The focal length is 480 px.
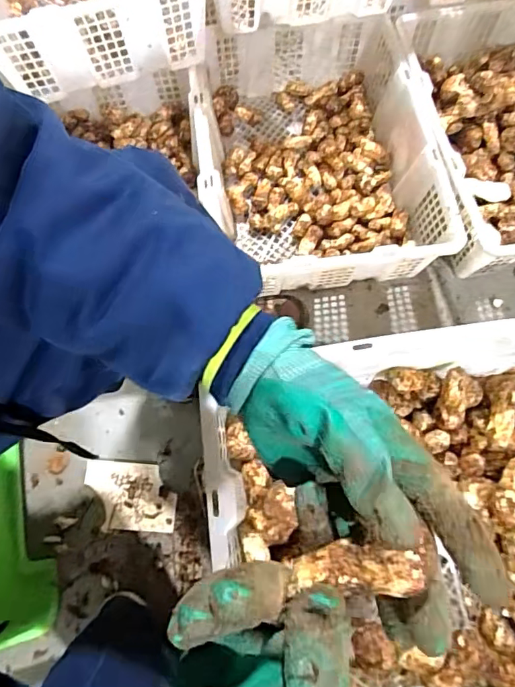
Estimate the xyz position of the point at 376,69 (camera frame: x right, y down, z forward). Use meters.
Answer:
(0.232, -0.533, 0.860)

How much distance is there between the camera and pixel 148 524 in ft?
2.412

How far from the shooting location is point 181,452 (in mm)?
760

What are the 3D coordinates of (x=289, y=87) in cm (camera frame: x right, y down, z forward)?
(6.4, -51.6, 89.2)

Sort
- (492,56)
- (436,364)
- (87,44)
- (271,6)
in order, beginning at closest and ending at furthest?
(436,364), (87,44), (271,6), (492,56)

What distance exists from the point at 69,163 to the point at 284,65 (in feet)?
2.471

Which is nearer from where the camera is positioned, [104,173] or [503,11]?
[104,173]

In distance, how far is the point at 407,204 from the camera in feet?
2.581

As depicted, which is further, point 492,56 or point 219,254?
point 492,56

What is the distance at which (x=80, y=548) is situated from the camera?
73.1 centimetres

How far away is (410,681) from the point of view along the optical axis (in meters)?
0.552

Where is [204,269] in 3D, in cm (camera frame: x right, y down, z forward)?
(-3.2, -4.5, 28.3)

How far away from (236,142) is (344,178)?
9.15 inches

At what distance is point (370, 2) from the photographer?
27.94 inches

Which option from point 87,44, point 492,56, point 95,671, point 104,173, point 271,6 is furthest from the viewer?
point 492,56

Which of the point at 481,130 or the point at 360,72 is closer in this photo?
the point at 481,130

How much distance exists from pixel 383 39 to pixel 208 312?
781mm

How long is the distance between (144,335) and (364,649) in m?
0.421

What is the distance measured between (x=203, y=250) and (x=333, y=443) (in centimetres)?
13.1

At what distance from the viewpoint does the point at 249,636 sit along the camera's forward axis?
273mm

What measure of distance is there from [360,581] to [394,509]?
4.6cm

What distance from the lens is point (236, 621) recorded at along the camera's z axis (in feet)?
0.790

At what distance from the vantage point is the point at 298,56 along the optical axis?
0.840 meters
